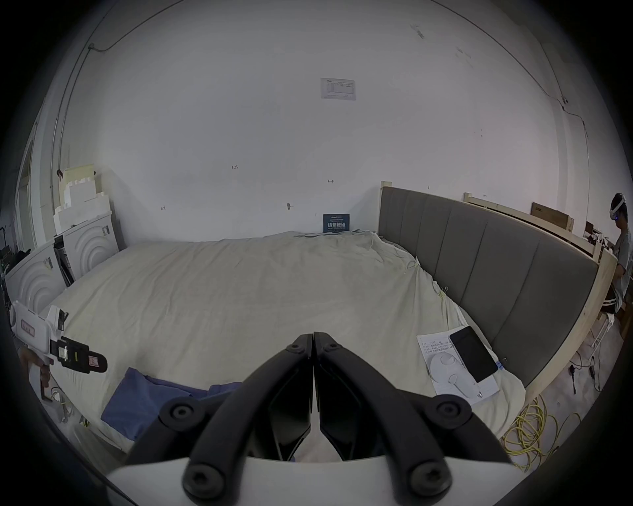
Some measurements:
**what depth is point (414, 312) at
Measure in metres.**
0.464 metres.

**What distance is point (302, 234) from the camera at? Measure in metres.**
1.171 metres.

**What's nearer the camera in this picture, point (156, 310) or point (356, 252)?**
Point (156, 310).

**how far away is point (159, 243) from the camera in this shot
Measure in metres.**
1.106 metres.

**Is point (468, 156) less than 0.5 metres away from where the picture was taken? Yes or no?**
No.

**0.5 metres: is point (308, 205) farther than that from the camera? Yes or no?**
Yes.

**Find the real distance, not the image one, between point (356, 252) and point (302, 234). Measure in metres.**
0.447 metres.

